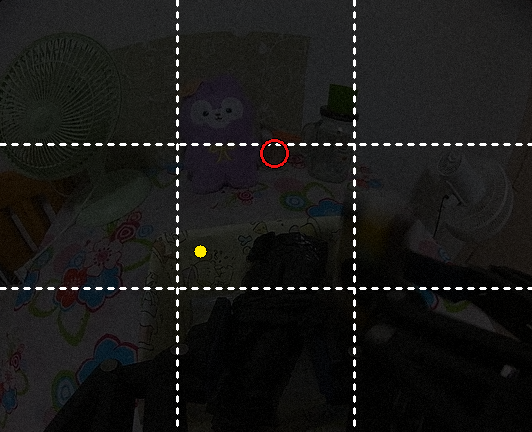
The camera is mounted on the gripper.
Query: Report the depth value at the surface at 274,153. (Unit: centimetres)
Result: Roughly 46.1 centimeters from the viewpoint.
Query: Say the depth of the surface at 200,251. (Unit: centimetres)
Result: 19.9 centimeters, roughly.
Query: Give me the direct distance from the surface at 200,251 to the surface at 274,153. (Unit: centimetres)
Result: My estimate is 31.2 centimeters.
